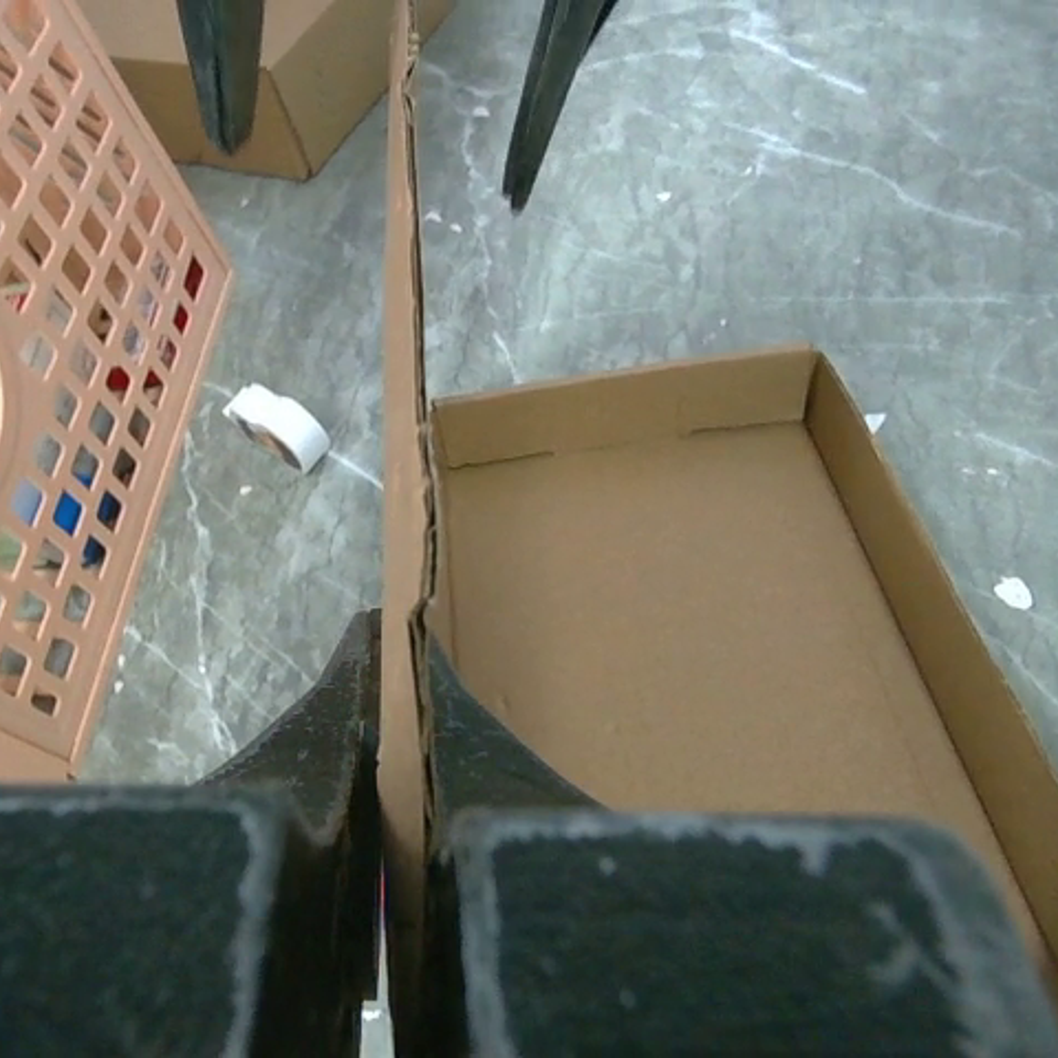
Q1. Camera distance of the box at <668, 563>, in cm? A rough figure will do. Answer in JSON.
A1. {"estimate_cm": 28}

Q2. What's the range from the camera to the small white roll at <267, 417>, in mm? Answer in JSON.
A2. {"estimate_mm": 338}

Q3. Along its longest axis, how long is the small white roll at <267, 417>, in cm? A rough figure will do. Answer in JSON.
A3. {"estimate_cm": 5}

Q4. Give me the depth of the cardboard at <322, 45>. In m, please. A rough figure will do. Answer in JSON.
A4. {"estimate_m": 0.43}

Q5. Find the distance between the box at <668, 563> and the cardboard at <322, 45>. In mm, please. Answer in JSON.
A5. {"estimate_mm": 319}

